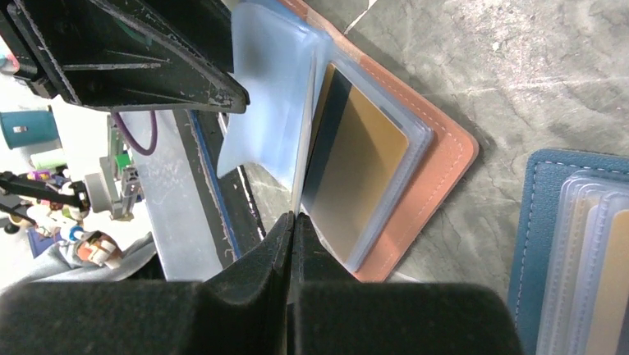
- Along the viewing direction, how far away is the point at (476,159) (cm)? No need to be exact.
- Close to 12 cm.
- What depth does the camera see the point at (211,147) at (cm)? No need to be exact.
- Somewhere near 33 cm.
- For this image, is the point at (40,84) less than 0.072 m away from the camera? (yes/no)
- no
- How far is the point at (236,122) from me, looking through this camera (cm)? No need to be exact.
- It's 20 cm away.
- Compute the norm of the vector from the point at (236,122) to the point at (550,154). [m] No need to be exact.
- Around 0.15 m, point to point.
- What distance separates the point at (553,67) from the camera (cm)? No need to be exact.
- About 10 cm from the camera.
